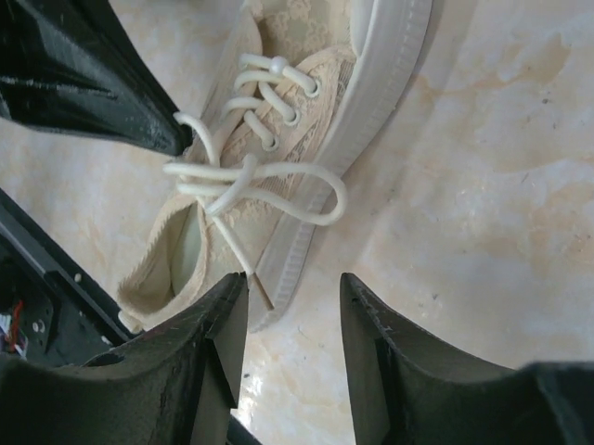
**what side of the sole @ (387,62) is the gripper on, horizontally speaking, in this image?**
left

**Given the fingertips' 0.07 m straight-line range, does the light cream canvas sneaker @ (319,59) lie in range? (yes/no)**
No.

